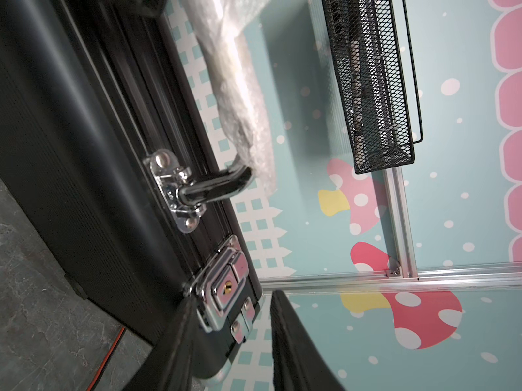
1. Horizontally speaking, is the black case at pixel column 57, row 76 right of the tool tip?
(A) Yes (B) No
(B)
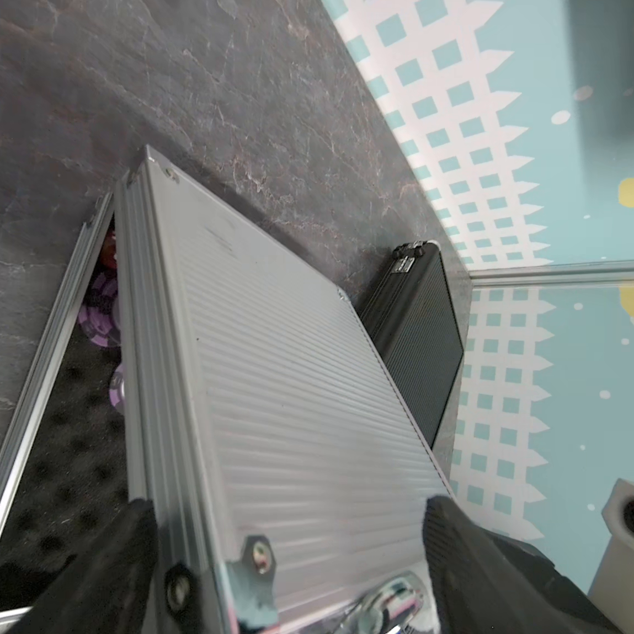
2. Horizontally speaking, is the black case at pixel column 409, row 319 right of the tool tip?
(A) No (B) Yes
(B)
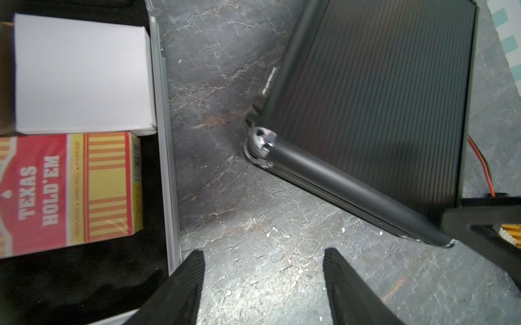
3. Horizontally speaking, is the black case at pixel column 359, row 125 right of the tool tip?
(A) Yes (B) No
(A)
